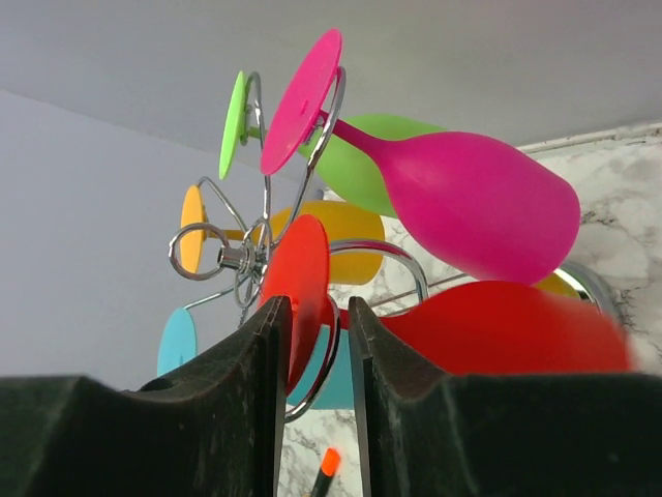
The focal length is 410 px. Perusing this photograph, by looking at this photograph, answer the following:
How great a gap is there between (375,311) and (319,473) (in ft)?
0.92

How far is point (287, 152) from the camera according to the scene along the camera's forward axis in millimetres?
192

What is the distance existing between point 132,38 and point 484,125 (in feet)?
1.24

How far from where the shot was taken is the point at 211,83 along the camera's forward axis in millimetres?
480

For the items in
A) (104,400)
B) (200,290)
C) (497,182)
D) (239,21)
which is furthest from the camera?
(200,290)

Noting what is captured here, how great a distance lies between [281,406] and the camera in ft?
0.39

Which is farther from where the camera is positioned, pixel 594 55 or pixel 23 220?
pixel 23 220

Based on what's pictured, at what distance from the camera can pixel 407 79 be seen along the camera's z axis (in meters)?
0.38

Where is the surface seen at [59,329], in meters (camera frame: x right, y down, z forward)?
(-0.470, 0.134, 0.686)

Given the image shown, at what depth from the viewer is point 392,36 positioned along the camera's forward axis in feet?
1.03

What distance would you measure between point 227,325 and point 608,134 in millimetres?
713

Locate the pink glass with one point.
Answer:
(465, 202)

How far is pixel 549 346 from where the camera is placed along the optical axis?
137mm

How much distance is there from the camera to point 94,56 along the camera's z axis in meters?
0.45

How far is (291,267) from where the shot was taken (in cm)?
16.5

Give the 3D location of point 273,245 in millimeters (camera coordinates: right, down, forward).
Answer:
(-36, -3, 241)

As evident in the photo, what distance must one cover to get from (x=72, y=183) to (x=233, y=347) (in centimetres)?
74.7

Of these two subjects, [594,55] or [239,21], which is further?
[239,21]
